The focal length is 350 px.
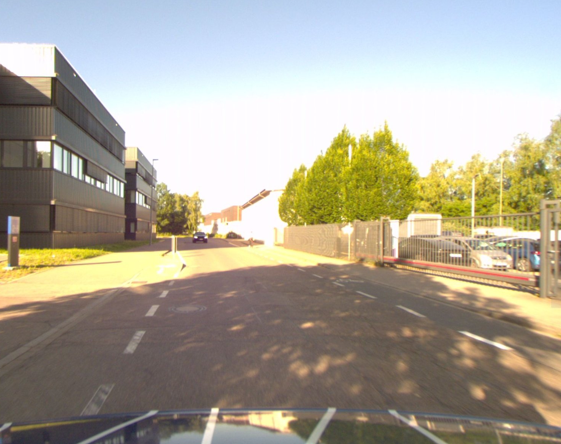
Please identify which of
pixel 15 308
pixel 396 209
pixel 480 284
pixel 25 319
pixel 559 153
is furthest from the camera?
pixel 559 153

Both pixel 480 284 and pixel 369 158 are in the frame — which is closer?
pixel 480 284

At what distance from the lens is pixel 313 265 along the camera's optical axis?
1894 cm

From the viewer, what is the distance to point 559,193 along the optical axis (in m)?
44.2

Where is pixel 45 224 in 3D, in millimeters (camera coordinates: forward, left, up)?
(16851, 12928, -88)

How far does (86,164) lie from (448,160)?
59413mm

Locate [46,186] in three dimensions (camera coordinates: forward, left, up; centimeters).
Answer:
(1696, 1293, 196)

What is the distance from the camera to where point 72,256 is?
15453mm

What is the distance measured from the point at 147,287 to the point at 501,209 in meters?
53.1

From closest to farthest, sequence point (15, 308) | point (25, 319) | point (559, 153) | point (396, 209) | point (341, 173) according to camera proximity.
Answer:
point (25, 319)
point (15, 308)
point (396, 209)
point (341, 173)
point (559, 153)

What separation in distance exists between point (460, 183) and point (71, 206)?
59.3 meters

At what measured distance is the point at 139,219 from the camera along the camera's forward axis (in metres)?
39.2

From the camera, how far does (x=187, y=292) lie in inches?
368

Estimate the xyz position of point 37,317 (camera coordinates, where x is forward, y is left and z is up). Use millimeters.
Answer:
(6180, 4994, -1945)

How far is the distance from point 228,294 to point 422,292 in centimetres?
570

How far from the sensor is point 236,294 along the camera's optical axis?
917 centimetres

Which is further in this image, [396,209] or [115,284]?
[396,209]

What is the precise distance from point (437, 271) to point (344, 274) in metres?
3.39

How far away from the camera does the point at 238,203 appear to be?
257 ft

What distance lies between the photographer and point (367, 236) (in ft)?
58.7

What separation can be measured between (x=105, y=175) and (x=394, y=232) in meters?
21.7

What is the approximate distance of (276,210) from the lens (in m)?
41.1

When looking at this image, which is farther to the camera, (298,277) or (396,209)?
(396,209)
